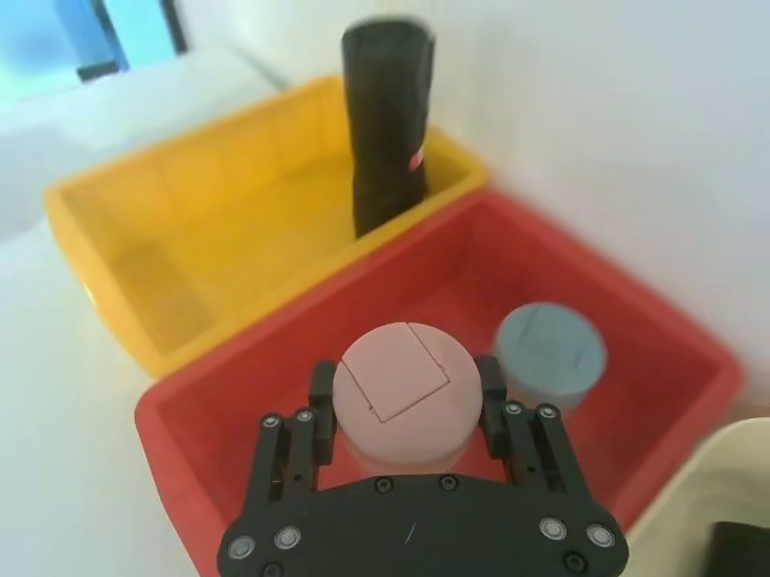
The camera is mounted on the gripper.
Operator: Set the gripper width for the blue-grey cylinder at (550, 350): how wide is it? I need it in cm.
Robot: Approx. 5cm.
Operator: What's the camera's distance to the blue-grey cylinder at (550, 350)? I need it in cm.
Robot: Approx. 21cm.
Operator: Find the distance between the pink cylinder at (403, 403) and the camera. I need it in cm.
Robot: Approx. 15cm.
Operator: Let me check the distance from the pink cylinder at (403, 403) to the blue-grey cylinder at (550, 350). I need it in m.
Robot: Approx. 0.09m.
